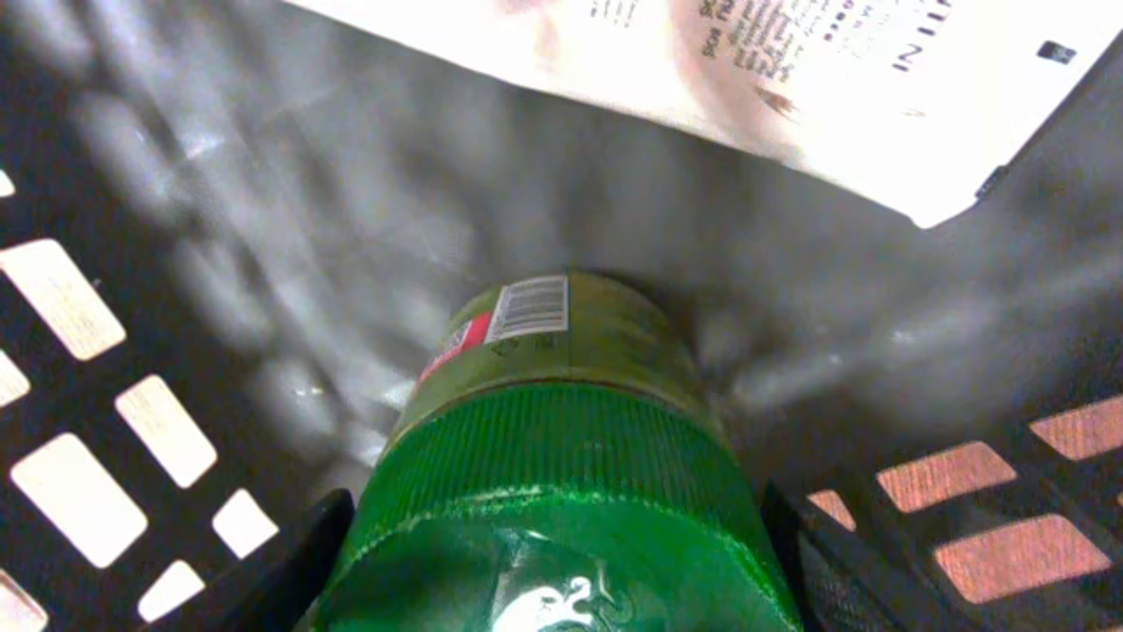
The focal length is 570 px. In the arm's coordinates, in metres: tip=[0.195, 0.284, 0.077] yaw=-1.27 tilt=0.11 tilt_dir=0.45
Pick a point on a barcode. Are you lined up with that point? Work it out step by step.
Barcode: at (532, 308)
Going straight down, the gripper lands at: (564, 370)
Offset right in the picture ≈ -0.006 m
Offset up in the picture ≈ 0.028 m
Picture right, in the arm's axes = (cos(yaw), sin(yaw)) = (cos(-1.27), sin(-1.27)) = (0.296, -0.955)
Picture up, in the arm's axes = (-sin(yaw), cos(yaw)) = (0.955, 0.296)
Move = offset right · picture right + offset up · picture up = -0.006 · (0.296, -0.955) + 0.028 · (0.955, 0.296) = (0.025, 0.014) m
Target = tip + move = (0.195, 0.284) + (0.025, 0.014) = (0.220, 0.298) m
Distance to move = √(0.025² + 0.014²) = 0.029 m
Lined up (within 0.02 m)? 0.029 ≥ 0.02, so no
